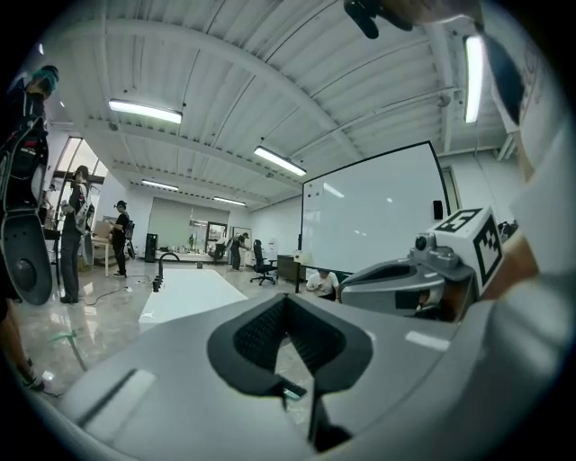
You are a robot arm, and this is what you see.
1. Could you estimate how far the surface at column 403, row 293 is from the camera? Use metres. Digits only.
0.092
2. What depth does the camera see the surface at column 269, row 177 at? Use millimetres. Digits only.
2834
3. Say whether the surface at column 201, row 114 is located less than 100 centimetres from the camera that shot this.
no
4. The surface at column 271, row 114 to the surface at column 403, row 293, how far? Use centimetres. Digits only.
229.9
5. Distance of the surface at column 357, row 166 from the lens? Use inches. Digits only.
36.3
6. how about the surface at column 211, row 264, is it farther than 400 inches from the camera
no
